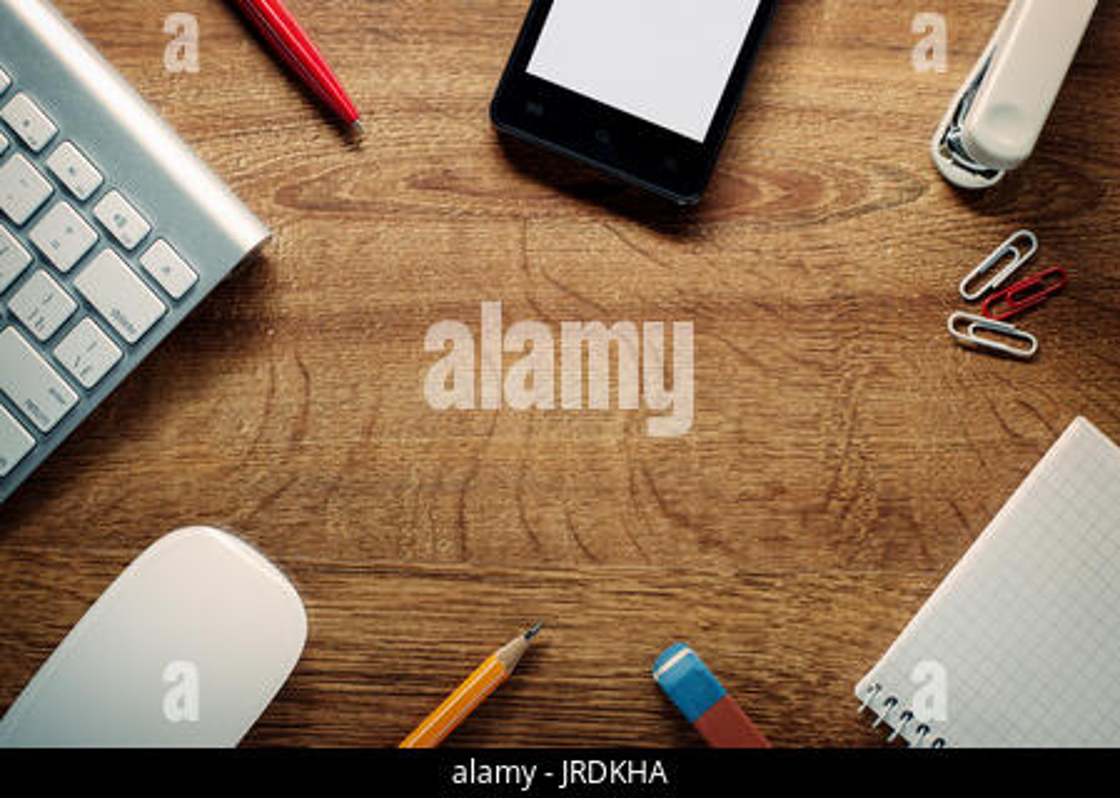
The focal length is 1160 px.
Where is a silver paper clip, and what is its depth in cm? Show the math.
Pixel: (996, 335)
Opposite edges: (949, 322), (1036, 347)
Size in the image = √((1036 − 949)² + (347 − 322)²) = 91 px
Real size ≈ 2.8 cm
Distance = focal length × real size / size in the image = 1160 × 2.8 / 91 = 35.7 cm
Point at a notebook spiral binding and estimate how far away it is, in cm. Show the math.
Pixel: (896, 721)
Opposite edges: (866, 694), (944, 746)
Size in the image = √((944 − 866)² + (746 − 694)²) = 94 px
Real size ≈ 2.9 cm
Distance = focal length × real size / size in the image = 1160 × 2.9 / 94 = 35.8 cm
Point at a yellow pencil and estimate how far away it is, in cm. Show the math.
Pixel: (470, 692)
Opposite edges: (402, 746), (542, 624)
Size in the image = √((542 − 402)² + (746 − 624)²) = 186 px
Real size ≈ 5.7 cm
Distance = focal length × real size / size in the image = 1160 × 5.7 / 186 = 35.5 cm
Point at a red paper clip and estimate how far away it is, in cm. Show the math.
Pixel: (1026, 295)
Opposite edges: (984, 312), (1068, 275)
Size in the image = √((1068 − 984)² + (312 − 275)²) = 92 px
Real size ≈ 2.9 cm
Distance = focal length × real size / size in the image = 1160 × 2.9 / 92 = 36.6 cm
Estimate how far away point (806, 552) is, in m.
0.364
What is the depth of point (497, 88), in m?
0.362
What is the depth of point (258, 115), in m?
0.366
